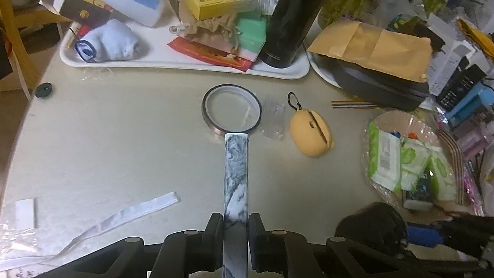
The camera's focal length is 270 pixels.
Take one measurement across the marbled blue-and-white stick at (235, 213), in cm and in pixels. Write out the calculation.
Real size ≈ 1.5 cm
Edges: (223, 213), (247, 213)
Size in the image = 247 − 223 = 24 px
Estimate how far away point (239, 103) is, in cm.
38.8
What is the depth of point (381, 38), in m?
0.372
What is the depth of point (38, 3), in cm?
51.5
